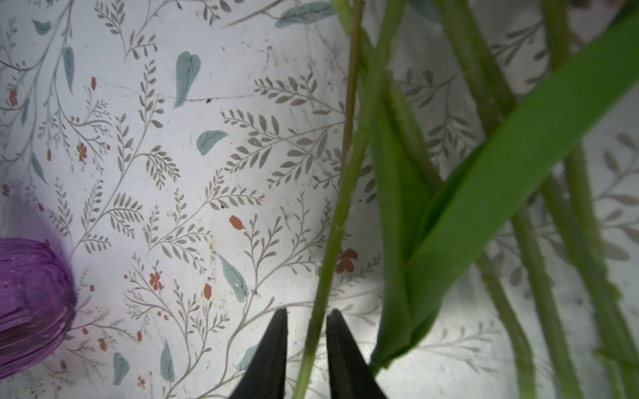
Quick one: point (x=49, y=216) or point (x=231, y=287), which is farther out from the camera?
Point (x=49, y=216).
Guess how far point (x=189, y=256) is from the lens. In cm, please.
Approx. 14.7cm.
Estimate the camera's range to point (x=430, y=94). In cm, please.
Approx. 9.2cm.
